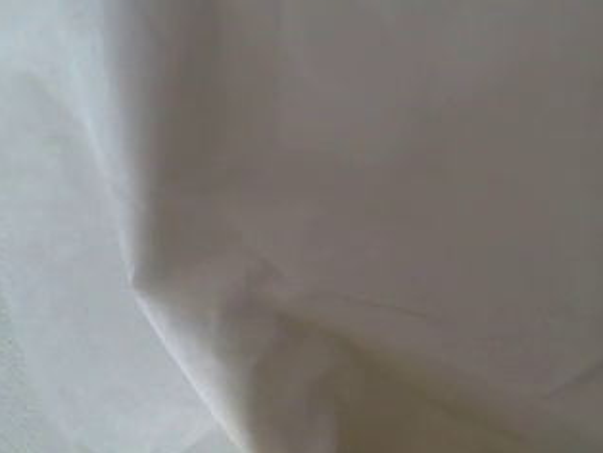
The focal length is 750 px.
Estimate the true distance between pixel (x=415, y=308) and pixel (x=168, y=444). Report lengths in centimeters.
4 cm.
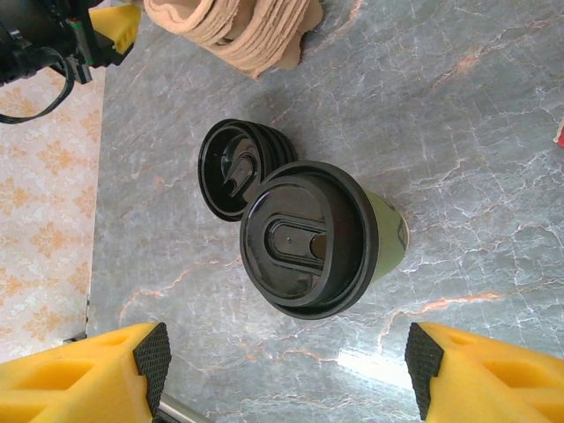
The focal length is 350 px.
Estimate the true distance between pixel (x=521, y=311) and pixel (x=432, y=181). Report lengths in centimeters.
10 cm.
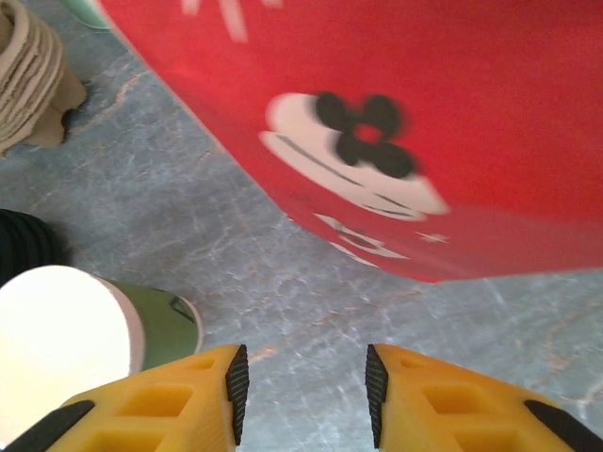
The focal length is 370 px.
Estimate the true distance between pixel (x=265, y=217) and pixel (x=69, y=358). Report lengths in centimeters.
15 cm.
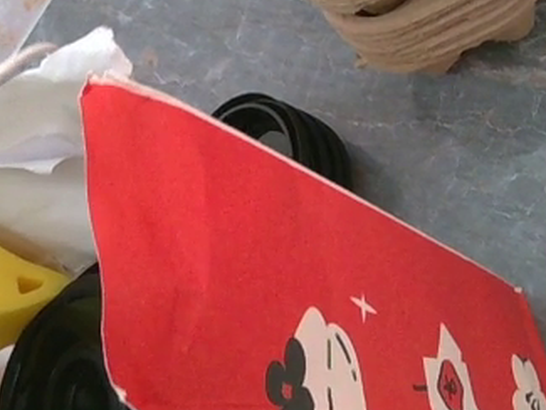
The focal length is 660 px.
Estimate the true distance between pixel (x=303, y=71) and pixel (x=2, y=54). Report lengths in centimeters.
43 cm.
